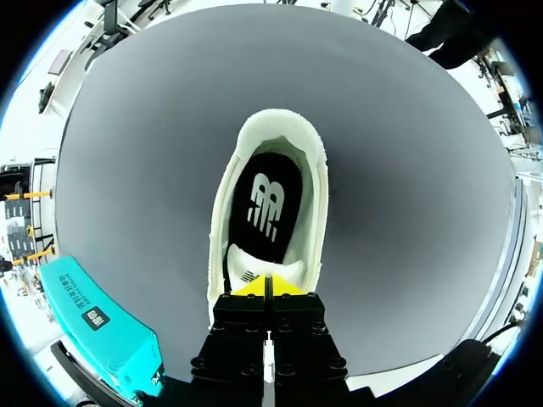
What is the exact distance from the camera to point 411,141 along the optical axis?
177 mm

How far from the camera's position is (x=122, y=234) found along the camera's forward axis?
0.229 m

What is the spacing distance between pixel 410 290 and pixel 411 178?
0.170 metres

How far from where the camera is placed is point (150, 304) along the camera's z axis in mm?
235

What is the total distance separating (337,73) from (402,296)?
0.338 m

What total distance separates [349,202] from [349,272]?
3.49 inches

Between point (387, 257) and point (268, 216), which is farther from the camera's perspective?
point (387, 257)

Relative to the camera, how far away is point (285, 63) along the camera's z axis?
0.184m

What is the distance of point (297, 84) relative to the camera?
18.6 centimetres

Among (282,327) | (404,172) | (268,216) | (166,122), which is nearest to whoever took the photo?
(282,327)

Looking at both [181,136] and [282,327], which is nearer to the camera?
[282,327]

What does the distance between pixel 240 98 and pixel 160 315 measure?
37.0 centimetres

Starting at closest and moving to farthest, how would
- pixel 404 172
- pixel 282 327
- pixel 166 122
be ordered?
1. pixel 282 327
2. pixel 404 172
3. pixel 166 122

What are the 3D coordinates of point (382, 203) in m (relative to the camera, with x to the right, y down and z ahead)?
(0.138, -0.005, 0.189)

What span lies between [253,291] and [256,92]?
8.51 inches

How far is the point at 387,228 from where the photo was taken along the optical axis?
0.191 metres

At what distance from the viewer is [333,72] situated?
0.587 feet

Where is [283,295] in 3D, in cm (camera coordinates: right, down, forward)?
(0.7, 4.6, 8.6)

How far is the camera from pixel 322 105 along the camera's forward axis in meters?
0.186

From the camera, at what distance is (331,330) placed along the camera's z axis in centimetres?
20.8

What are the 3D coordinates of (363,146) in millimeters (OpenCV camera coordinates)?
(113, -74, 186)

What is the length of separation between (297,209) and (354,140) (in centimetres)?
11.6

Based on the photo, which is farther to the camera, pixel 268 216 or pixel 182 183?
pixel 182 183
